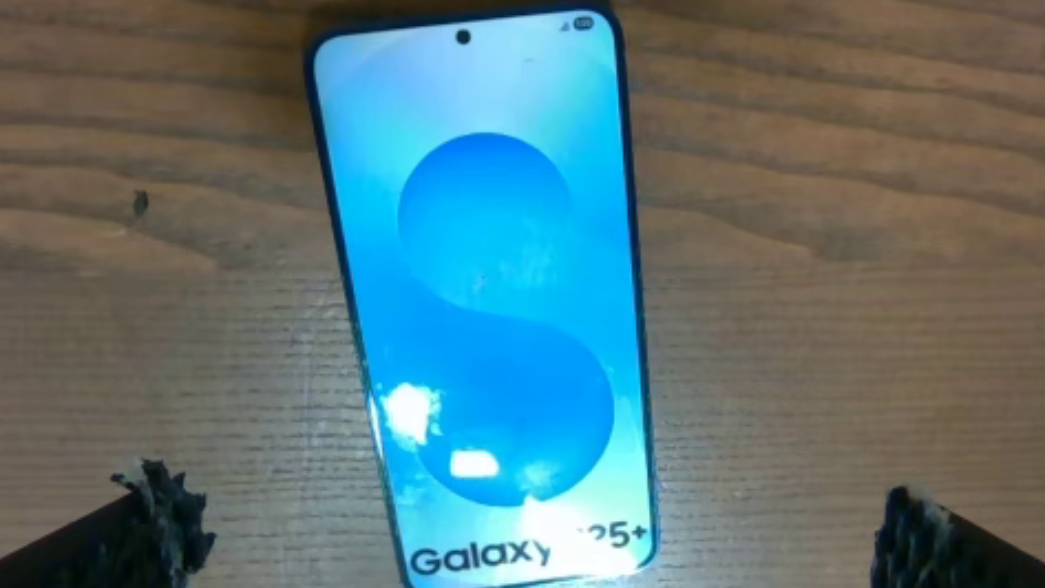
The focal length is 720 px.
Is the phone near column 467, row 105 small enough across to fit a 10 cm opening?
yes
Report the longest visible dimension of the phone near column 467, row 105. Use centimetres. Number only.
15.4
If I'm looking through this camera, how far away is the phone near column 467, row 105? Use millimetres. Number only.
173
